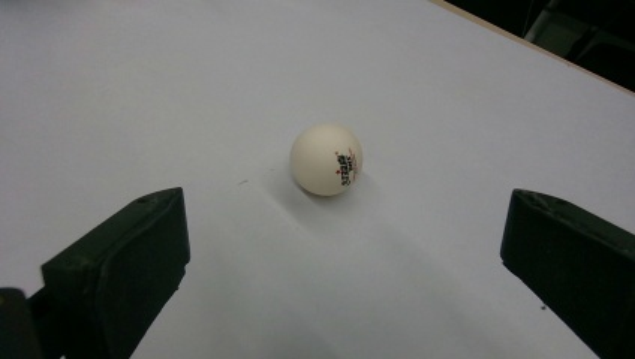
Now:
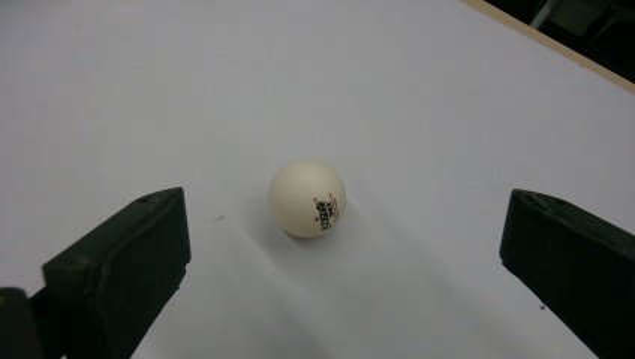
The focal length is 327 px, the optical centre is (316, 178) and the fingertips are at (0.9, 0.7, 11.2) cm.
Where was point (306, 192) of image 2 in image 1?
[326, 150]
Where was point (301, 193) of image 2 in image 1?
[321, 153]
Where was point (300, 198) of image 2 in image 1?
[320, 157]
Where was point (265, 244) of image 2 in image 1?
[287, 204]
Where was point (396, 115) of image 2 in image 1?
[401, 103]
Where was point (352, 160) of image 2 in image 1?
[364, 138]
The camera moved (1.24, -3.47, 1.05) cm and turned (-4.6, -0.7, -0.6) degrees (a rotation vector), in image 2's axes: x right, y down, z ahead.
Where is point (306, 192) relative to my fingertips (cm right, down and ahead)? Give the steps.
Match in image 1: (326, 150)
Lens distortion: small
With the camera's turn undone = (326, 150) rotated by (4.6, 0.7, 0.6) degrees = (331, 123)
Shift in y = 123 - 192 = -69 px
Pixels from centre = 123 - 178 = -55 px
Depth = (focal length * move down - pixels from centre * move ahead) / shift = (327 * (-3.47) - (-55) * 1.05) / (-69) = (-1134.69 - (-57.75)) / (-69) = -1076.94 / (-69) = 15.6 cm
Right of the camera = (x - centre x) * depth / focal length = (306 - 316) * 15.6 / 327 = -0.5 cm
Down from the camera = (y - centre y) * depth / focal length = (192 - 178) * 15.6 / 327 = 0.7 cm
From the fingertips = (right, down, depth) - fingertips = (-0.5, 0.7, 15.6) - (0.9, 0.7, 11.2) = (-1.4, 0.0, 4.4) cm
Between the fingers? no
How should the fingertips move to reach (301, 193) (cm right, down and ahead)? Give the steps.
Match in image 1: (321, 153)
Lens distortion: small
With the camera's turn undone = (321, 153) rotated by (4.6, 0.7, 0.6) degrees = (325, 126)
Shift in y = 126 - 193 = -67 px
Pixels from centre = 126 - 178 = -52 px
Depth = (focal length * move down - pixels from centre * move ahead) / shift = (327 * (-3.47) - (-52) * 1.05) / (-67) = (-1134.69 - (-54.6)) / (-67) = -1080.09 / (-67) = 16.1 cm
Right of the camera = (x - centre x) * depth / focal length = (301 - 316) * 16.1 / 327 = -0.7 cm
Down from the camera = (y - centre y) * depth / focal length = (193 - 178) * 16.1 / 327 = 0.7 cm
From the fingertips = (right, down, depth) - fingertips = (-0.7, 0.7, 16.1) - (0.9, 0.7, 11.2) = (-1.6, 0.0, 4.9) cm
Between the fingers? no
